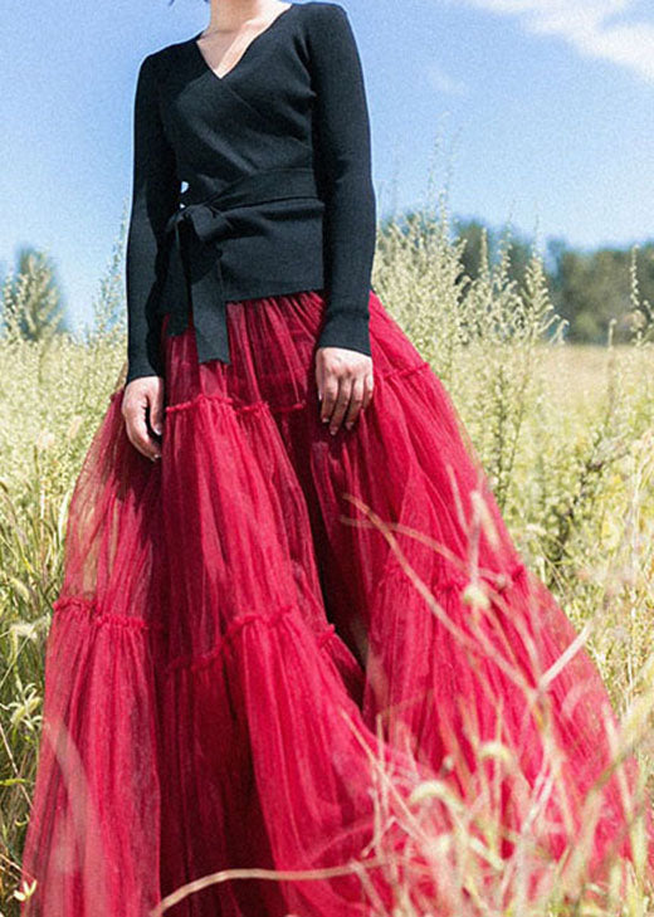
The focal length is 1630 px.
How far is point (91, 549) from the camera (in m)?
2.584
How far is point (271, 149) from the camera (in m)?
2.640
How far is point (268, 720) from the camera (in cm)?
226.7
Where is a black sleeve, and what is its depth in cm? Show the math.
Pixel: (146, 224)
Opposite edges: (141, 375), (151, 55)
Span in pixels = sqrt((151 - 141)^2 + (375 - 55)^2) = 320 px
True span ≈ 54.0 cm
Distance from the camera = focal length * true span / span in pixels = 1630 * 54.0 / 320 = 275.1 cm
